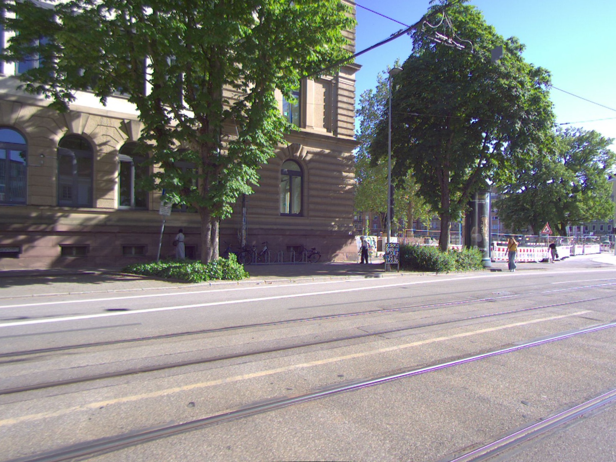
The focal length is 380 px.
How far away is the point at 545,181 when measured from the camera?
197 ft

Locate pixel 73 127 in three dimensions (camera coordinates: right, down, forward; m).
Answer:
(-9.71, -4.11, 15.97)

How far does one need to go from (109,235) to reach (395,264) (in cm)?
1247

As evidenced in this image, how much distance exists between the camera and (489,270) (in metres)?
17.3

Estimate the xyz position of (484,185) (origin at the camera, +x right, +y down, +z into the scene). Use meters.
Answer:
(9.50, -2.34, 20.24)

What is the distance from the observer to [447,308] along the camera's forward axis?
789 cm

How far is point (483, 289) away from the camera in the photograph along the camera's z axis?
10786 millimetres

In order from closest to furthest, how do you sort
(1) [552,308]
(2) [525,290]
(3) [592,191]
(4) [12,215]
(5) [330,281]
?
1. (1) [552,308]
2. (2) [525,290]
3. (5) [330,281]
4. (4) [12,215]
5. (3) [592,191]

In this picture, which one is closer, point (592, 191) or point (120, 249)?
point (120, 249)

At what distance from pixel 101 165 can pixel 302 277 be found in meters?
10.0

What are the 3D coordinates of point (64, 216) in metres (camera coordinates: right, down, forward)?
(-9.92, -0.55, 15.71)

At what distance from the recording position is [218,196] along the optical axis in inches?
483

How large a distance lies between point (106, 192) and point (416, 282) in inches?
525

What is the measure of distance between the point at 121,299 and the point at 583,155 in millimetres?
78392

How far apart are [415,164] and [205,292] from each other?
1313 cm

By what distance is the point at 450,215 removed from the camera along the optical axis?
19.3 metres

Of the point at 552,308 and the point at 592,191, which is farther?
the point at 592,191

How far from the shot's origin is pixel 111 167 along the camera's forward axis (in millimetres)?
16661

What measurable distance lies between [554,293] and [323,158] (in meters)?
14.3

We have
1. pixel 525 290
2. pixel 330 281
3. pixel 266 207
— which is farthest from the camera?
pixel 266 207

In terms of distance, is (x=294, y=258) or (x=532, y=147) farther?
(x=294, y=258)

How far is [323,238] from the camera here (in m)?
21.6

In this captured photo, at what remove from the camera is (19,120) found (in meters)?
15.1
